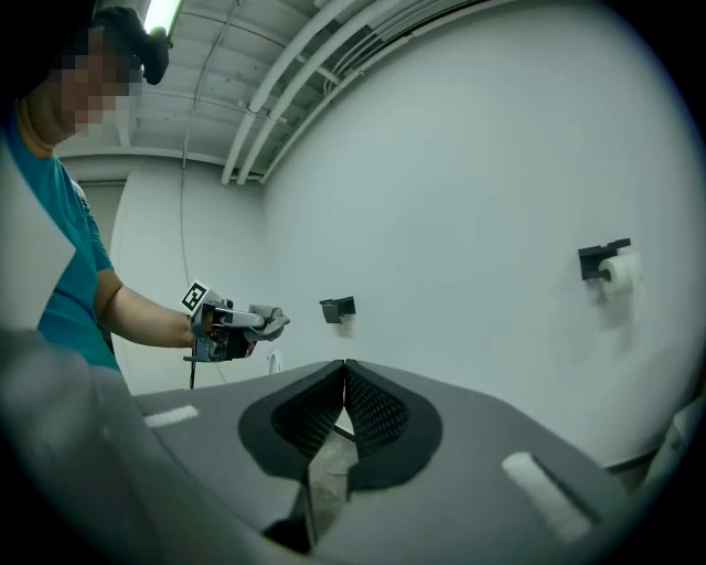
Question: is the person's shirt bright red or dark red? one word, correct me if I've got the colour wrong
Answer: Teal

Question: please estimate depth for point x=475, y=254
I need it in mm. Digits only.
Answer: 521

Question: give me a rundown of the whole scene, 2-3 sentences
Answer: A fisheye view looks out over a grey gripper with black textured jaws toward a plain white room with pipes along the ceiling. Someone on the left, face pixelated, is holding a handheld device with a black-and-white square marker on it. Two dark brackets are mounted on the wall, and the right one carries a white roll.

Question: How far from the camera would you say point x=331, y=266 is? I need it in mm. Digits only.
Answer: 1026

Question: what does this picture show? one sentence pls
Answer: A gripper-mounted camera view of a person with a handheld device in a white-walled room with two dark wall-mounted holders.

Question: Measured from the camera, is point x=482, y=247 farther than point x=344, y=310? (yes/no)
Answer: No.

Question: is the point located at x=271, y=321 further away than 400 mm from cam
(yes/no)
Answer: No.

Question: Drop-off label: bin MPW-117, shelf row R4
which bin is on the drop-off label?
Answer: The bin on the label is MPW-117.

